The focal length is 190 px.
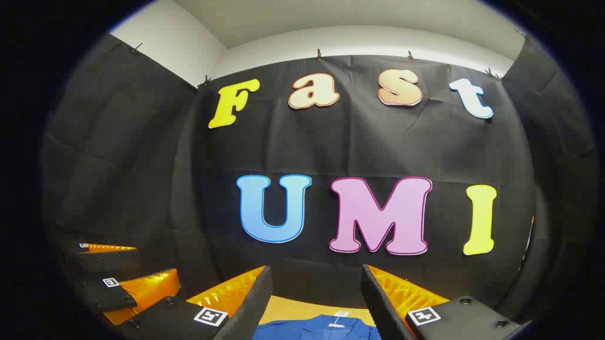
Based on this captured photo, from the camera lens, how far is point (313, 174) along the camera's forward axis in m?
0.751

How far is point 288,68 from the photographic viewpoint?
3.206 feet

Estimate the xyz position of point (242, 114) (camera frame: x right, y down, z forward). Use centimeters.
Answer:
(-32.8, -34.8, 97.1)

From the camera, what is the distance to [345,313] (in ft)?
1.747

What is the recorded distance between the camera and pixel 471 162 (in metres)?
0.528

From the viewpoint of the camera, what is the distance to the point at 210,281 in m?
0.824

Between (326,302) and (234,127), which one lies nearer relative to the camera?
(326,302)

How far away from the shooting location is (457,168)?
1.794 feet

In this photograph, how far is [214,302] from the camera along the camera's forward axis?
0.230 feet

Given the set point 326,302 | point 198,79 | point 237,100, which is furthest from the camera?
point 198,79

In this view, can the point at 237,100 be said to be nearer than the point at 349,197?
No

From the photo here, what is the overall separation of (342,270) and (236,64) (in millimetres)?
1982

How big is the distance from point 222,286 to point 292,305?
2.508 ft

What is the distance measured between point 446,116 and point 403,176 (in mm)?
388

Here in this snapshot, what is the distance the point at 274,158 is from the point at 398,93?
0.660 meters

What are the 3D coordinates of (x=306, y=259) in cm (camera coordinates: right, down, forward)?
(1.3, 40.4, 68.2)

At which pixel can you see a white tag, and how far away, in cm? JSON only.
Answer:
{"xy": [336, 326], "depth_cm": 43.1}

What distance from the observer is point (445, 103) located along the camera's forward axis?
63.2 cm
